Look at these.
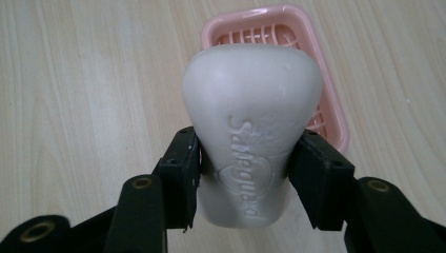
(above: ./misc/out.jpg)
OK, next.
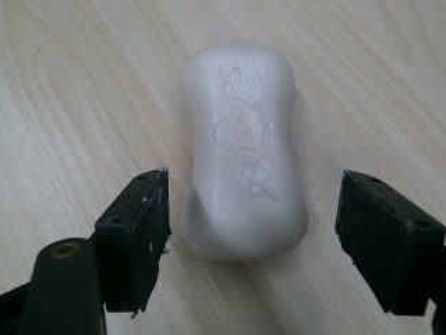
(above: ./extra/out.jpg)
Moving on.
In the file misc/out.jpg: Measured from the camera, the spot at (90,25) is 7.7 inches away.
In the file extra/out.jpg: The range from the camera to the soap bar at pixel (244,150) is 4.6 inches.
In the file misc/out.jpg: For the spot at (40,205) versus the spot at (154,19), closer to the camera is the spot at (40,205).
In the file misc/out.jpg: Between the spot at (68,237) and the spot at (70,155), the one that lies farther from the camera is the spot at (70,155).
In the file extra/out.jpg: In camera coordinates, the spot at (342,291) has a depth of 5.4 inches.
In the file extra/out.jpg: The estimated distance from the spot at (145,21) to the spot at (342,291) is 6.5 inches.
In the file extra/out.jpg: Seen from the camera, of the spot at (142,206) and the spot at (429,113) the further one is the spot at (429,113).
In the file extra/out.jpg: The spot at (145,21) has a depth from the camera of 6.4 inches.
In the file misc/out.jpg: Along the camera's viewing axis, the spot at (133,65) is 7.5 inches out.
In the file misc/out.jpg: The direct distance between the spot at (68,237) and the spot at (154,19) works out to 7.4 inches.
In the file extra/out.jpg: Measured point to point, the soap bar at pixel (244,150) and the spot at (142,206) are 2.0 inches apart.
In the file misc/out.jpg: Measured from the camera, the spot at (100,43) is 7.5 inches away.
